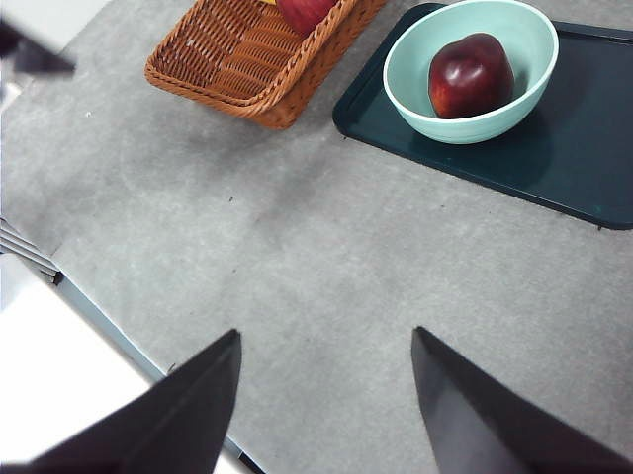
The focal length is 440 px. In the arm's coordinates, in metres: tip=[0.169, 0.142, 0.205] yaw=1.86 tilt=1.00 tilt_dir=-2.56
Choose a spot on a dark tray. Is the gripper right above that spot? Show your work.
Dark tray: pixel (564, 160)
Spot straight below the gripper: (445, 439)
Error right in the picture ≈ 0.108 m
Error up in the picture ≈ 0.178 m
Picture right, in the arm's axes = (cos(yaw), sin(yaw)) = (cos(1.86), sin(1.86)) = (-0.285, 0.958)
Picture up, in the arm's axes = (-sin(yaw), cos(yaw)) = (-0.958, -0.285)
Move = error right × picture right + error up × picture up = 0.108 × (-0.285, 0.958) + 0.178 × (-0.958, -0.285) = (-0.201, 0.053) m
Goal = tip + move = (0.169, 0.142) + (-0.201, 0.053) = (-0.032, 0.195) m
Length of the move = √((-0.201)² + 0.053²) = 0.208 m
Lined up (within 0.02 m)? 0.208 ≥ 0.02, so no
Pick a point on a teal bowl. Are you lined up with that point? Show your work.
Teal bowl: pixel (521, 29)
Spot straight below the gripper: (445, 439)
Error right in the picture ≈ 0.100 m
Error up in the picture ≈ 0.267 m
Picture right, in the arm's axes = (cos(yaw), sin(yaw)) = (cos(1.86), sin(1.86)) = (-0.285, 0.958)
Picture up, in the arm's axes = (-sin(yaw), cos(yaw)) = (-0.958, -0.285)
Move = error right × picture right + error up × picture up = 0.100 × (-0.285, 0.958) + 0.267 × (-0.958, -0.285) = (-0.284, 0.020) m
Goal = tip + move = (0.169, 0.142) + (-0.284, 0.020) = (-0.115, 0.162) m
Length of the move = √((-0.284)² + 0.020²) = 0.285 m
Lined up (within 0.02 m)? 0.285 ≥ 0.02, so no
